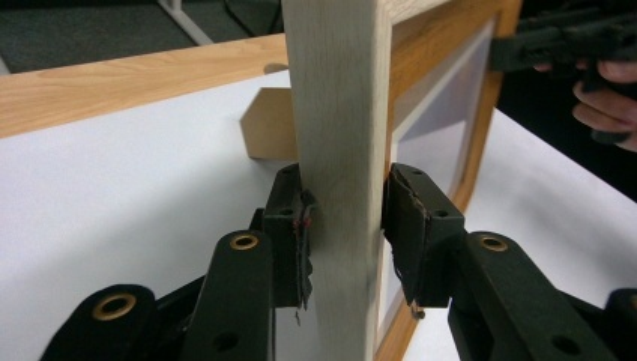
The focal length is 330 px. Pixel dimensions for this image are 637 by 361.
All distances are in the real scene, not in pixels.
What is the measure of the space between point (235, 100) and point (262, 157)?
8.5 centimetres

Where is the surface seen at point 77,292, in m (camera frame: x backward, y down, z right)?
(-0.177, 0.061, -0.132)

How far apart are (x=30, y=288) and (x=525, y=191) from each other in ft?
1.46

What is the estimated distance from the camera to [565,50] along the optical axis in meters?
0.22

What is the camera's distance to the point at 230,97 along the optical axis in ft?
1.07

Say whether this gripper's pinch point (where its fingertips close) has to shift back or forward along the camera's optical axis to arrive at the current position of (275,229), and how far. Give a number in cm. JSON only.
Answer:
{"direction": "back", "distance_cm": 3.6}

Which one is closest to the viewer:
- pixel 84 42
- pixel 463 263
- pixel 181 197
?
pixel 463 263

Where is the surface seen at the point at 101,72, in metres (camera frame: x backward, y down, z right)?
(-0.319, -0.106, -0.214)

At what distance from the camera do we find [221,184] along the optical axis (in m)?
0.25

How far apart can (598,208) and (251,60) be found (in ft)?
1.55

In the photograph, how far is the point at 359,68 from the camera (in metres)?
0.07

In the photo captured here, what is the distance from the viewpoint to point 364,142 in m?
0.08

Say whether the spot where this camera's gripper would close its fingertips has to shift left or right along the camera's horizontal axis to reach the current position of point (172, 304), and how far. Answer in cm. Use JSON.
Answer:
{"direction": "left", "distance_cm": 3.8}

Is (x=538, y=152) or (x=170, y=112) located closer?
(x=170, y=112)

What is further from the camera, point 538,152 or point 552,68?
point 538,152

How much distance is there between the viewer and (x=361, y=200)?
0.09 meters

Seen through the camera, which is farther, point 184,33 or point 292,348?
point 184,33

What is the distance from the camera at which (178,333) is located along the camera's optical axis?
61 mm

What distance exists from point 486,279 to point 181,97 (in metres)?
0.31

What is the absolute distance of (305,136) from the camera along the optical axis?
86mm

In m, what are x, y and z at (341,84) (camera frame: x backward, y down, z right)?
(-0.076, -0.022, 0.005)

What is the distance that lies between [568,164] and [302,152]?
512mm

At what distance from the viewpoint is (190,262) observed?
20.6cm

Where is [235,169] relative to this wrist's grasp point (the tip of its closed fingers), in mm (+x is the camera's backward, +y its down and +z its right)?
(-154, -17, -78)

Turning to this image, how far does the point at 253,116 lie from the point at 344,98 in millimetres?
192

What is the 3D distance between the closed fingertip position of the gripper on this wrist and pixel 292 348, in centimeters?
12.4

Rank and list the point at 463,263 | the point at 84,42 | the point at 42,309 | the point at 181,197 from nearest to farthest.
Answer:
1. the point at 463,263
2. the point at 42,309
3. the point at 181,197
4. the point at 84,42
